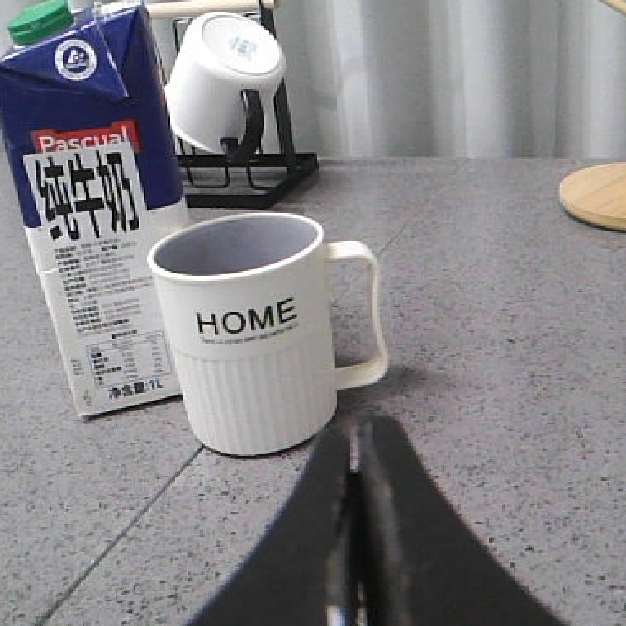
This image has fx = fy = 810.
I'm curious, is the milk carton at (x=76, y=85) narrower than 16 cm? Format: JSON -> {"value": true}
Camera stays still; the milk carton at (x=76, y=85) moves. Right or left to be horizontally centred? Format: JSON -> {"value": "right"}
